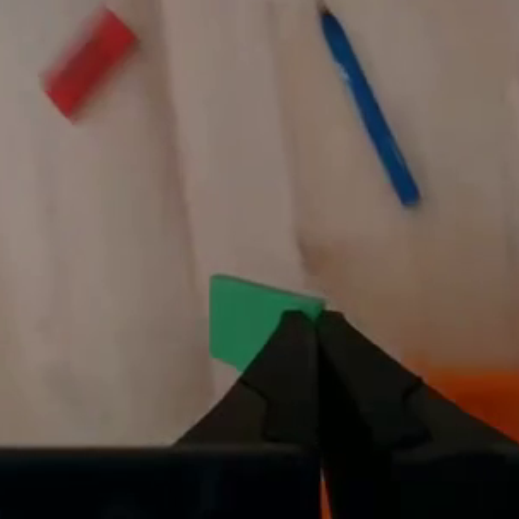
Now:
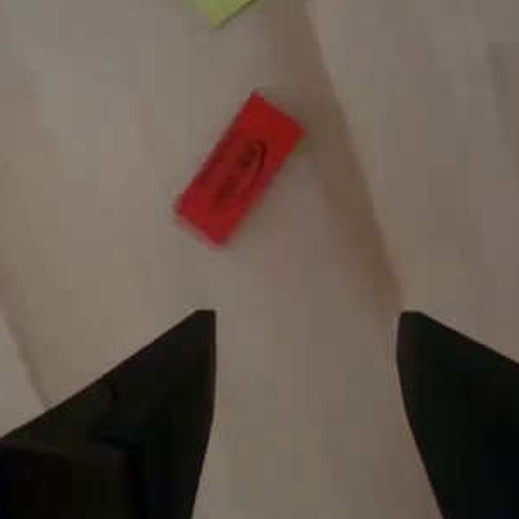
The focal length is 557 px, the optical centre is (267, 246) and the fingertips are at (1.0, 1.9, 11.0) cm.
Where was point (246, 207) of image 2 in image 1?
[87, 87]
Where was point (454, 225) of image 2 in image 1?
[227, 129]
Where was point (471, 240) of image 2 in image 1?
[237, 142]
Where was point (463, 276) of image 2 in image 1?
[229, 171]
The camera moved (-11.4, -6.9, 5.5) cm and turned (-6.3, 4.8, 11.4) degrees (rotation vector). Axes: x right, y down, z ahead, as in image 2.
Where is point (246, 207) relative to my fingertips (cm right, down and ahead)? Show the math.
In image 1: (87, 87)
Lens distortion: small
With the camera's turn undone = (87, 87) rotated by (6.3, -4.8, -11.4) degrees = (-10, 59)
Disparity in x = -10 - 246 = -256 px
Pixels from centre = -10 - 267 = -277 px
Depth = (focal length * move right - pixels from centre * move ahead) / disparity = (557 * (-11.4) - (-277) * 5.5) / (-256) = (-6349.8 - (-1523.5)) / (-256) = -4826.3 / (-256) = 18.9 cm
Right of the camera = (x - centre x) * depth / focal length = (246 - 267) * 18.9 / 557 = -0.7 cm
Down from the camera = (y - centre y) * depth / focal length = (207 - 246) * 18.9 / 557 = -1.3 cm
Offset = (right, down, depth) - fingertips = (-0.7, -1.3, 18.9) - (1.0, 1.9, 11.0) = (-1.7, -3.2, 7.9) cm
Is that point where the fingertips would close? no
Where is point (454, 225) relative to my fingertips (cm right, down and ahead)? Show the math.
In image 1: (227, 129)
Lens distortion: small
With the camera's turn undone = (227, 129) rotated by (6.3, -4.8, -11.4) degrees = (148, 77)
Disparity in x = 148 - 454 = -306 px
Pixels from centre = 148 - 267 = -119 px
Depth = (focal length * move right - pixels from centre * move ahead) / disparity = (557 * (-11.4) - (-119) * 5.5) / (-306) = (-6349.8 - (-654.5)) / (-306) = -5695.3 / (-306) = 18.6 cm
Right of the camera = (x - centre x) * depth / focal length = (454 - 267) * 18.6 / 557 = 6.2 cm
Down from the camera = (y - centre y) * depth / focal length = (225 - 246) * 18.6 / 557 = -0.7 cm
Offset = (right, down, depth) - fingertips = (6.2, -0.7, 18.6) - (1.0, 1.9, 11.0) = (5.2, -2.6, 7.6) cm
Is that point where the fingertips would close? no
